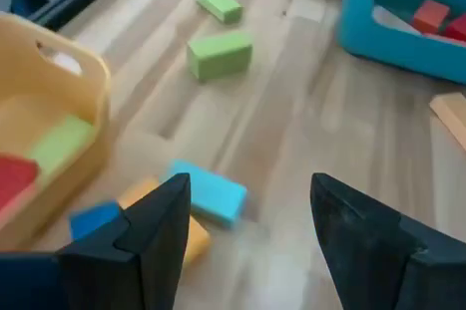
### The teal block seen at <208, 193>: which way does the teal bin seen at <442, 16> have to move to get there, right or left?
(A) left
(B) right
(A)

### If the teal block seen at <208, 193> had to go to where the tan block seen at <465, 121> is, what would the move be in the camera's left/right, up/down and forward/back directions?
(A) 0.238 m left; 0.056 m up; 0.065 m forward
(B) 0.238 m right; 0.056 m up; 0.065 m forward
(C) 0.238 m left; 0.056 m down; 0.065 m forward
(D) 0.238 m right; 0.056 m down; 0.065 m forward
(B)

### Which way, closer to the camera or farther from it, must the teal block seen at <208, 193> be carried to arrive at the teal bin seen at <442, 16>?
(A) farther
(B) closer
(A)

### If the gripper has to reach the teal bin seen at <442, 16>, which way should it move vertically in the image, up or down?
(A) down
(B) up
(B)

